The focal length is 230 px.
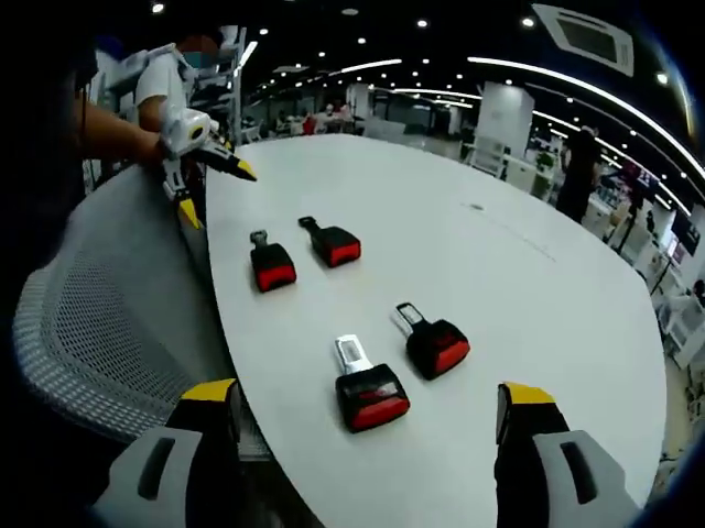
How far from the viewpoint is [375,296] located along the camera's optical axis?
0.934 feet

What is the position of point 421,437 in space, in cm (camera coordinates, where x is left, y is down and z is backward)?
(-5.3, 13.9, -15.5)

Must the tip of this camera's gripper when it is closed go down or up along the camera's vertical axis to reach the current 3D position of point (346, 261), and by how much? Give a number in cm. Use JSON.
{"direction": "up", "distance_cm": 7.7}

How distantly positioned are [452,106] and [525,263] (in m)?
5.758

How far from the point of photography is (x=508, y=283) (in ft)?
1.041

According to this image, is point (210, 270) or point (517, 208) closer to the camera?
point (210, 270)

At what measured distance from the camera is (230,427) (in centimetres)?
6.9

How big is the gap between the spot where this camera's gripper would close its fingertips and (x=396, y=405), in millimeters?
66

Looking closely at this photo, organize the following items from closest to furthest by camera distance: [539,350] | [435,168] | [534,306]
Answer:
[539,350] < [534,306] < [435,168]

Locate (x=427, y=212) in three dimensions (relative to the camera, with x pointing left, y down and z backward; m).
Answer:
(-0.153, -0.131, -0.490)

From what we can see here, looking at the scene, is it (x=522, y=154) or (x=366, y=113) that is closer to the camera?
(x=522, y=154)

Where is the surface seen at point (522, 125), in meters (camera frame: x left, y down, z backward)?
(-3.373, -3.005, -3.189)

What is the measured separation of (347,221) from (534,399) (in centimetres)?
40.4

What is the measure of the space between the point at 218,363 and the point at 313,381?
0.353ft

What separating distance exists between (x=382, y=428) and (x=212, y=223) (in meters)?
0.476

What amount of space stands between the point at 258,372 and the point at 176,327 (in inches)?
5.04

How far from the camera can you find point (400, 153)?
3.529ft

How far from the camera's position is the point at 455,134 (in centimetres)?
438.7

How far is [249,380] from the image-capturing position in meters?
0.185

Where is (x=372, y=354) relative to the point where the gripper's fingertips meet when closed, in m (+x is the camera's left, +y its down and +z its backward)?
(-0.010, 0.020, -0.095)

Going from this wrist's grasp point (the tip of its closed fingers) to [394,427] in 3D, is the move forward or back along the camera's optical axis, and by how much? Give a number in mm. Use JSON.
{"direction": "forward", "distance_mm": 37}

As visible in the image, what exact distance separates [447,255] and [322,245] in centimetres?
20.2

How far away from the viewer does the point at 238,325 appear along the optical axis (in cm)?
23.4

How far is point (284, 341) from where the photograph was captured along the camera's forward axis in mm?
225

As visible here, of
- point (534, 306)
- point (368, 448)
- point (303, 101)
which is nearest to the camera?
point (368, 448)

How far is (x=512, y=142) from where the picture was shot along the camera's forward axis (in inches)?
138.98
